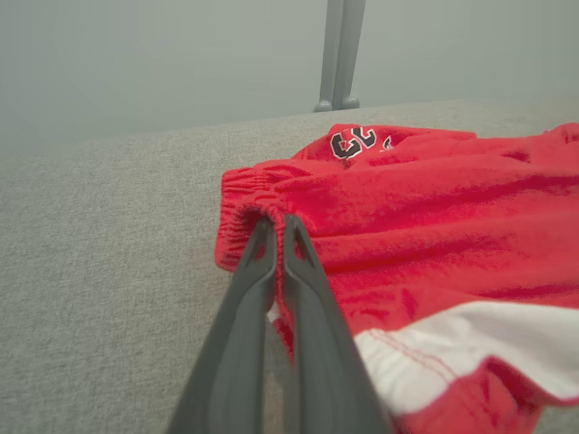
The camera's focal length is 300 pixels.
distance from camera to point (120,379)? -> 4.5 inches
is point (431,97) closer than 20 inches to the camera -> no
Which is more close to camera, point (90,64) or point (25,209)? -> point (25,209)
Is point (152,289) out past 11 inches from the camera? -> no
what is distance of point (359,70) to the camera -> 23.4 inches
